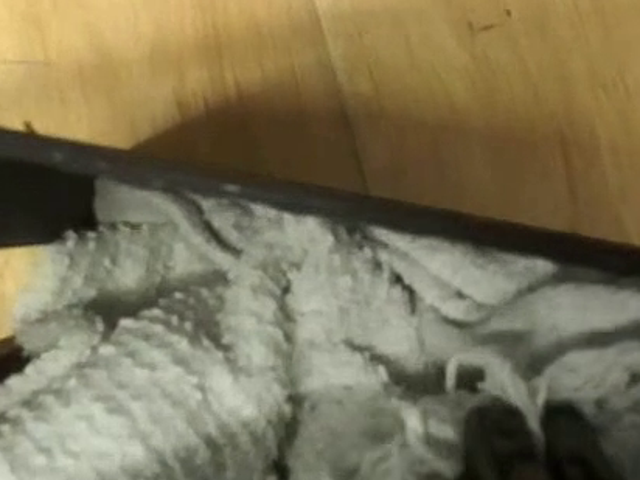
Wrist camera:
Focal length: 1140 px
- estimated depth of the spot at <636, 235>: 28cm
- the spot at <281, 45> → the spot at <636, 235> length: 10cm
- distance the spot at <463, 31> to the spot at <455, 114>: 2cm
- Distance (the spot at <163, 126>, the spot at <522, 171>): 9cm
- the spot at <455, 114> observed depth: 28cm
- lens-to-spot at <5, 13> distance: 29cm
